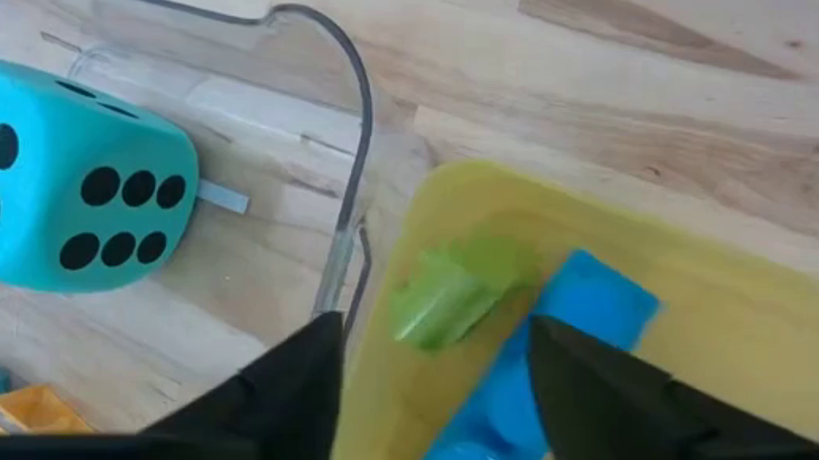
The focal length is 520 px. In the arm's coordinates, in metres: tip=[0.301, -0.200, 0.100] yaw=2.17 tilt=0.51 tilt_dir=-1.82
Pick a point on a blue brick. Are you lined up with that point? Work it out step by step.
Blue brick: pixel (516, 402)
Going straight down, the gripper lands at: (509, 296)
Offset right in the picture ≈ 0.009 m
Offset up in the picture ≈ -0.027 m
Picture right, in the arm's axes = (cos(yaw), sin(yaw)) = (cos(2.17), sin(2.17)) = (-0.564, 0.826)
Picture up, in the arm's axes = (-sin(yaw), cos(yaw)) = (-0.826, -0.564)
Move = offset right × picture right + offset up × picture up = 0.009 × (-0.564, 0.826) + (-0.027) × (-0.826, -0.564) = (0.017, 0.023) m
Target = tip + move = (0.301, -0.200) + (0.017, 0.023) = (0.318, -0.177) m
Distance to move = √(0.017² + 0.023²) = 0.029 m
Lined up (within 0.02 m)? 0.029 ≥ 0.02, so no
